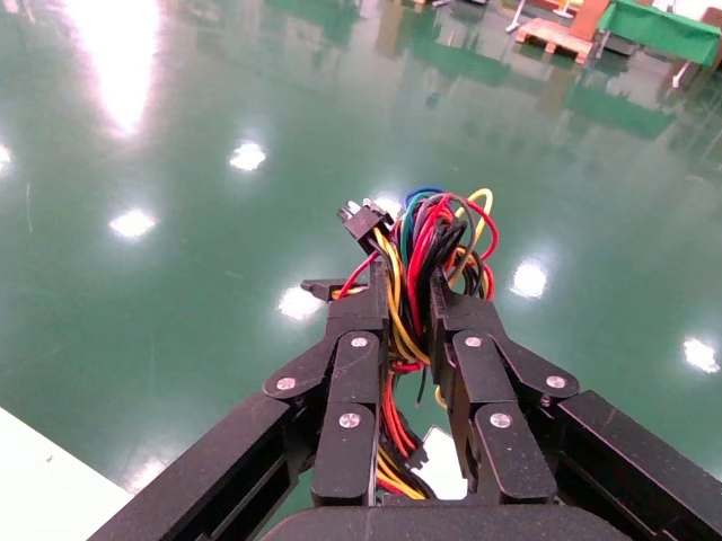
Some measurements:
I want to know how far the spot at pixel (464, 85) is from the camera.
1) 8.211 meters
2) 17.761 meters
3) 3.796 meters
3
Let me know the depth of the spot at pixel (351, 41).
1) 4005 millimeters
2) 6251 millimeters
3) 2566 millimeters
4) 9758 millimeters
1
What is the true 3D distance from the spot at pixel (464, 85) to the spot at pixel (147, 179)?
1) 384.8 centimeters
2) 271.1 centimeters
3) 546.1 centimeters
2
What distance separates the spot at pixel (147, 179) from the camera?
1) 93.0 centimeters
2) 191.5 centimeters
2
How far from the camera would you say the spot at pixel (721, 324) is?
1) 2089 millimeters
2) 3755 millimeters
1
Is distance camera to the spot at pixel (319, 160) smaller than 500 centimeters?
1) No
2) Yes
2
